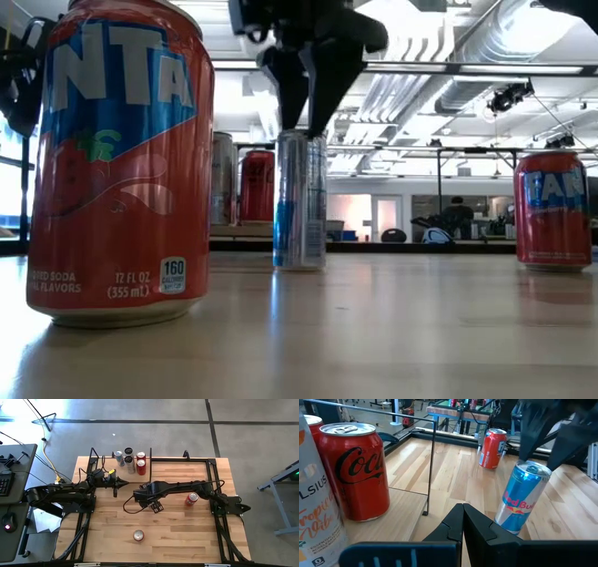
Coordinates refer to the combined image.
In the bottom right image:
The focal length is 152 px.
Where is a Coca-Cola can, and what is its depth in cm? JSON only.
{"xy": [355, 469], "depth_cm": 16.6}
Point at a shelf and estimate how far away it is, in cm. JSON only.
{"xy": [407, 499], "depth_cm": 26.7}
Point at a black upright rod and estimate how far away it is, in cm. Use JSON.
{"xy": [431, 469], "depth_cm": 24.9}
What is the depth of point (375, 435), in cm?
17.7
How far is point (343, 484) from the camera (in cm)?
17.1
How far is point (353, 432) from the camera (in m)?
0.160
